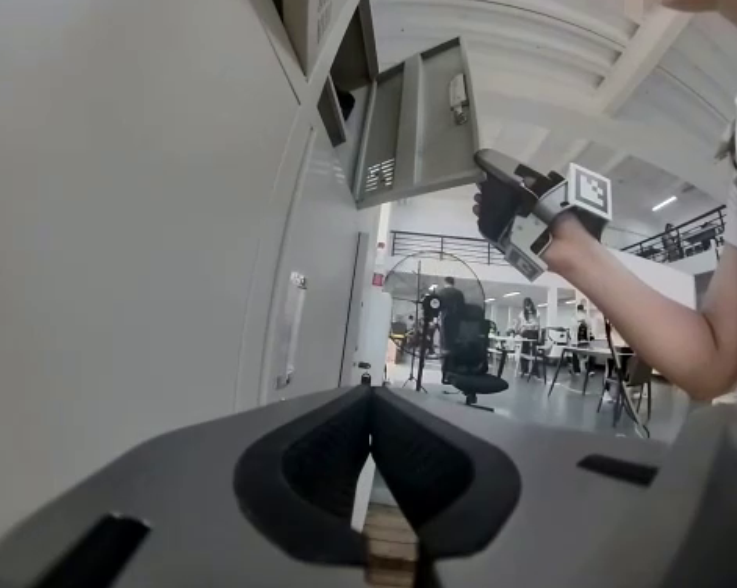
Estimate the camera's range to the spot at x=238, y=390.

~149 millimeters

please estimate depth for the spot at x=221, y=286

~125 millimeters

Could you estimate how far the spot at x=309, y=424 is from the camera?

~75 millimeters

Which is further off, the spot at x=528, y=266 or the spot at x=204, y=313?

The spot at x=528, y=266

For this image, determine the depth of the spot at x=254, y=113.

~119 millimeters

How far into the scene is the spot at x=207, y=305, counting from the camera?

~116 millimeters

